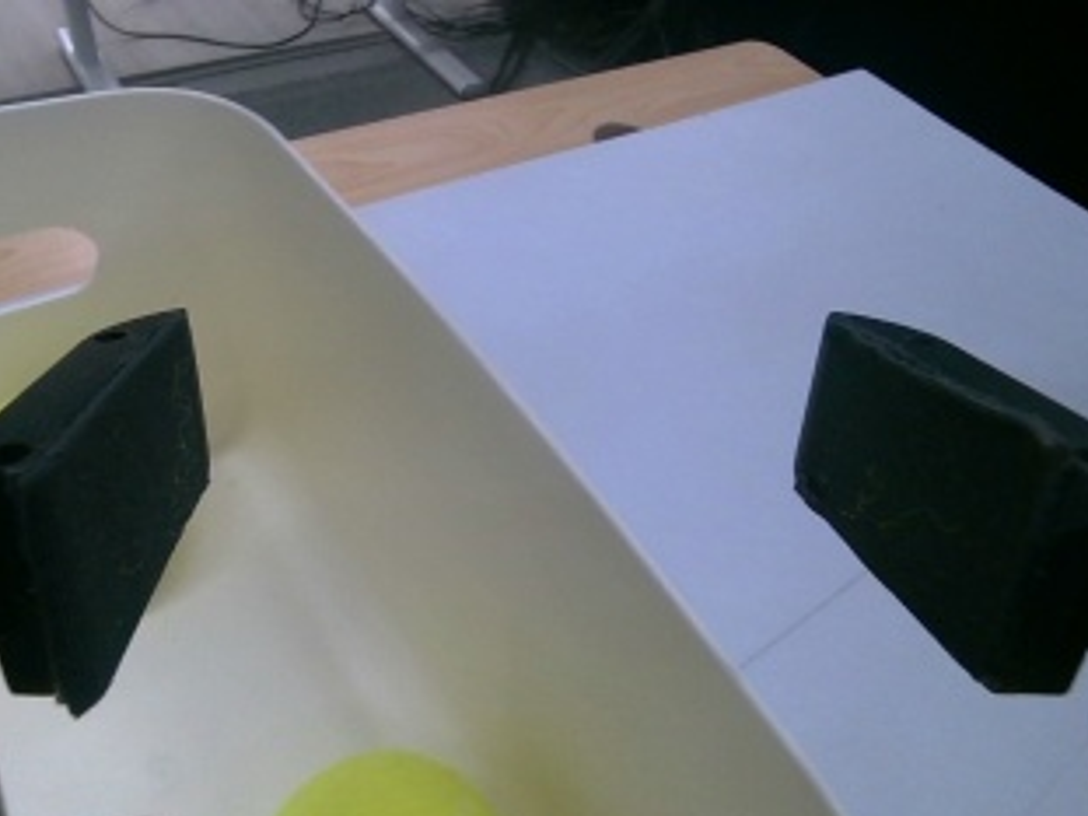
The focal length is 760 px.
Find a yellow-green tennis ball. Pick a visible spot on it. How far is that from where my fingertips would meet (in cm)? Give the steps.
Where the fingertips would meet: at (487, 387), depth ≈ 10.8 cm
Yellow-green tennis ball: at (386, 796), depth ≈ 23.0 cm
Forward = object depth − fingertip depth = 23.0 − 10.8 = 12.2 cm
Right of the fingertips ≈ -2.5 cm
Down from the fingertips ≈ 11.9 cm
Total distance = √(forward² + right² + down²) = √(12.2² + (-2.5)² + 11.9²) = 17.2 cm
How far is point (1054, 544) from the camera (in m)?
0.069
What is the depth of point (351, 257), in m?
0.189
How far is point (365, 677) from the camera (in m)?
0.259
